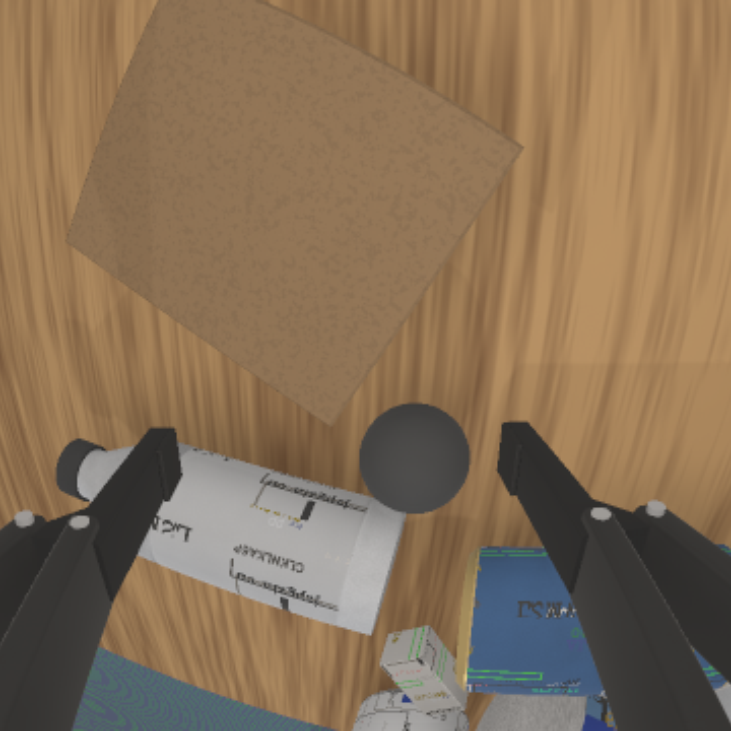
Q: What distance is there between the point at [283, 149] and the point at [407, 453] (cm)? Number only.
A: 11.5
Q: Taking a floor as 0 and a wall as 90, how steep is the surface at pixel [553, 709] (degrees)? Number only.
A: 90
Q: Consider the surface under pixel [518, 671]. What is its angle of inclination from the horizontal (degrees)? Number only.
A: 10
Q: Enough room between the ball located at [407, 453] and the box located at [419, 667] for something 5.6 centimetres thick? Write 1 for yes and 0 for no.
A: 1
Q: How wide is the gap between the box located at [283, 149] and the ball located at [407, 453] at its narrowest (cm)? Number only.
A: 2.9
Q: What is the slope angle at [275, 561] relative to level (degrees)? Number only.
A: 28
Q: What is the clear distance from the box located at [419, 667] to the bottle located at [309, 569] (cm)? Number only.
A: 4.4
